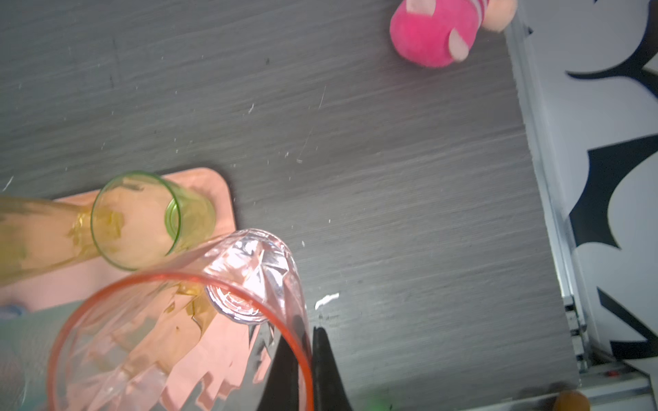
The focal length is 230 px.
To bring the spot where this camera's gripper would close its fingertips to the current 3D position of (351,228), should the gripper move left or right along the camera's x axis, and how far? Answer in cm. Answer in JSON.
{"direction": "right", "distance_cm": 4.8}

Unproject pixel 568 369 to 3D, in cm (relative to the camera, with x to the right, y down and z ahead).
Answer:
(30.5, 18.1, 27.5)

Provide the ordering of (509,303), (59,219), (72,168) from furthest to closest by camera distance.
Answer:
(72,168) → (509,303) → (59,219)

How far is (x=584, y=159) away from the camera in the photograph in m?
0.292

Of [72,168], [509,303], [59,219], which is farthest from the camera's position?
[72,168]

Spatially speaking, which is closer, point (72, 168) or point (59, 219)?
point (59, 219)

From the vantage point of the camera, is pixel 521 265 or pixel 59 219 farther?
pixel 521 265

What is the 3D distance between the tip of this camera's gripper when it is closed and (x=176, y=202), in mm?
176

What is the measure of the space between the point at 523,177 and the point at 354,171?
207 millimetres

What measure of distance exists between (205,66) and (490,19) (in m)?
0.334

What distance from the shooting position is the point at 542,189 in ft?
0.952

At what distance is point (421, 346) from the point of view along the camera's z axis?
284mm

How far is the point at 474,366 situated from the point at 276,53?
445 millimetres

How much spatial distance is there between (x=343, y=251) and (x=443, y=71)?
0.248 meters

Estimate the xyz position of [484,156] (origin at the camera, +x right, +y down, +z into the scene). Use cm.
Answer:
(21.2, -6.0, 28.5)

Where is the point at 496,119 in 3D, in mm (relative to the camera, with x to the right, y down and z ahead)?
(227, -104, 285)

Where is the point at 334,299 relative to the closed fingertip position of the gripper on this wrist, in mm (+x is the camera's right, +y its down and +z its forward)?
(27, 58, 196)

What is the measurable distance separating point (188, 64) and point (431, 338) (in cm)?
45.4

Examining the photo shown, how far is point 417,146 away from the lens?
0.289 metres

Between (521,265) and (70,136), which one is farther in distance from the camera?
(70,136)

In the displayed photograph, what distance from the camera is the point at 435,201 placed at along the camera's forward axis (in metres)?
0.287

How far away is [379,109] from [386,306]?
0.233 m

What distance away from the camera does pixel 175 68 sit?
0.303m

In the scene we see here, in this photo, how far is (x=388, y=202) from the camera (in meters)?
0.289

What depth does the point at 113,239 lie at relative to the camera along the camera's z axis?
8.64 inches

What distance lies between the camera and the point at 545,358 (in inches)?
10.90

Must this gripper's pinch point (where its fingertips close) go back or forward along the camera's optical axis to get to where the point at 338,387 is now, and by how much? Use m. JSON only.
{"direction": "back", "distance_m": 0.030}
